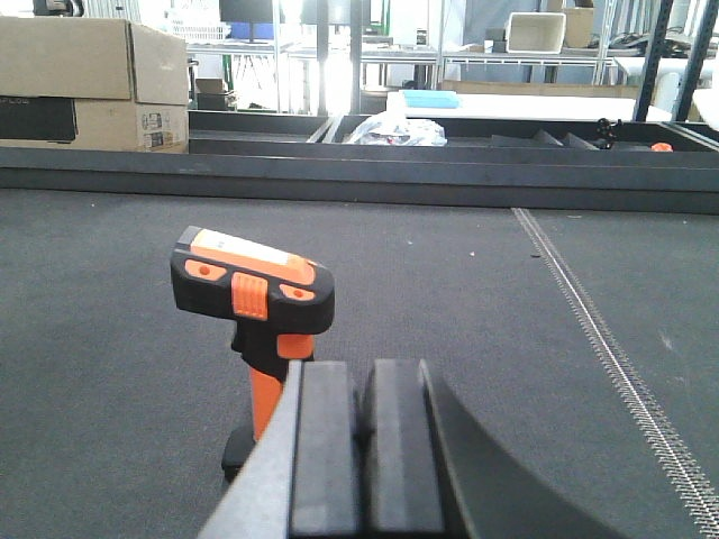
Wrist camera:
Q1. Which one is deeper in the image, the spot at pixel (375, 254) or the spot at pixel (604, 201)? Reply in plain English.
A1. Of the spot at pixel (604, 201) and the spot at pixel (375, 254), the one farther from the camera is the spot at pixel (604, 201).

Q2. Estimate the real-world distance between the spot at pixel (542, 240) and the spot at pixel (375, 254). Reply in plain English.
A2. A string stretched from the spot at pixel (542, 240) to the spot at pixel (375, 254) would measure 257 mm.

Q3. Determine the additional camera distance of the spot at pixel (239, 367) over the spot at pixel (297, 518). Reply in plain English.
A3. The depth of the spot at pixel (239, 367) exceeds that of the spot at pixel (297, 518) by 466 mm.

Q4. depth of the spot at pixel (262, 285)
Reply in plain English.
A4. In this image, the depth of the spot at pixel (262, 285) is roughly 331 mm.

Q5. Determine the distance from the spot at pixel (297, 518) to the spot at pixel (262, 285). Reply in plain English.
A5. distance from the spot at pixel (297, 518) to the spot at pixel (262, 285) is roughly 262 mm

